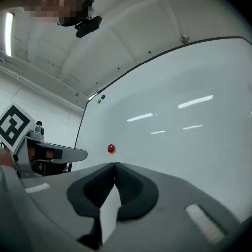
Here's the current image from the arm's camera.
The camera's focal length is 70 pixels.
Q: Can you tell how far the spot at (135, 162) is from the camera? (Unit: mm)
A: 191mm
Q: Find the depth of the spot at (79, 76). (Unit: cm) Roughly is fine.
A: 215cm
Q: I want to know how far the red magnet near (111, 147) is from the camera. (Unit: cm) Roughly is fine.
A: 25cm
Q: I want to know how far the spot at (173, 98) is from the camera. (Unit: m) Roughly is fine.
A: 0.18m
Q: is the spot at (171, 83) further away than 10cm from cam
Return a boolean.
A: True
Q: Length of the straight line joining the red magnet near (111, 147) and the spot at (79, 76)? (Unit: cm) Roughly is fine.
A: 321cm
